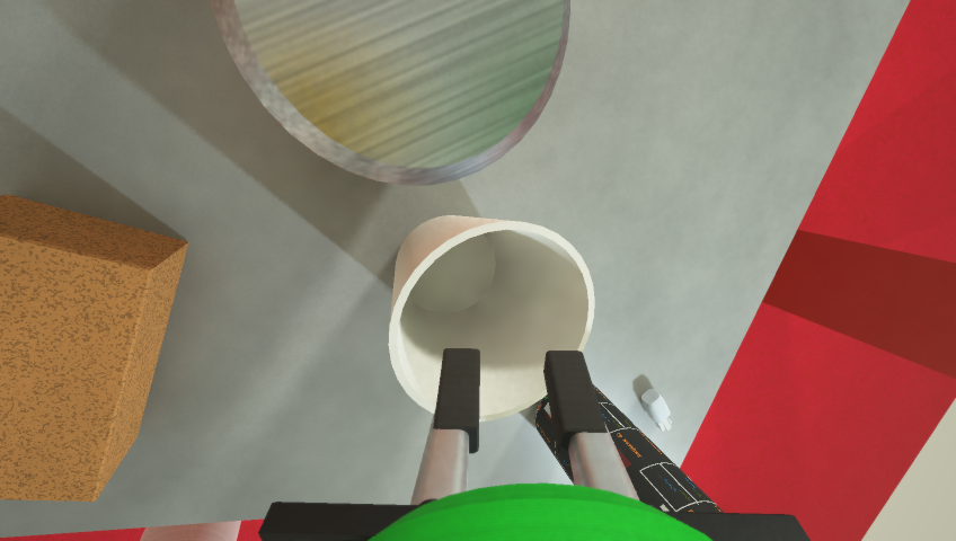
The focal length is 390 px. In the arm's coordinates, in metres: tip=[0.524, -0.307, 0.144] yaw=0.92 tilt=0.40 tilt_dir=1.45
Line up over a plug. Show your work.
Plug: at (656, 409)
Going straight down, the gripper lands at: (434, 260)
Offset right in the image ~ 0.170 m
Offset up in the image ~ -0.136 m
Image right, in the arm's axes = (cos(yaw), sin(yaw)) = (cos(0.92), sin(0.92)) = (0.606, 0.796)
Image up, in the arm's axes = (-sin(yaw), cos(yaw)) = (-0.796, 0.606)
Move = offset right * image right + offset up * image up = 0.170 * (0.606, 0.796) + (-0.136) * (-0.796, 0.606) = (0.211, 0.053) m
New position = tip + move = (0.524, -0.307) + (0.211, 0.053) = (0.735, -0.254) m
Length of the move = sqrt(0.211**2 + 0.053**2) = 0.218 m
Lined up already (within 0.02 m)? 0.218 >= 0.02, so no
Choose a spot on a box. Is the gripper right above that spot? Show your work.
Box: at (76, 345)
Going straight down, the gripper lands at: (434, 260)
Offset right in the image ~ -0.140 m
Offset up in the image ~ -0.008 m
Image right, in the arm's axes = (cos(yaw), sin(yaw)) = (cos(0.92), sin(0.92)) = (0.606, 0.796)
Image up, in the arm's axes = (-sin(yaw), cos(yaw)) = (-0.796, 0.606)
Move = offset right * image right + offset up * image up = -0.140 * (0.606, 0.796) + (-0.008) * (-0.796, 0.606) = (-0.078, -0.116) m
New position = tip + move = (0.524, -0.307) + (-0.078, -0.116) = (0.446, -0.423) m
Length of the move = sqrt((-0.078)**2 + (-0.116)**2) = 0.140 m
Lined up (within 0.02 m)? 0.140 >= 0.02, so no
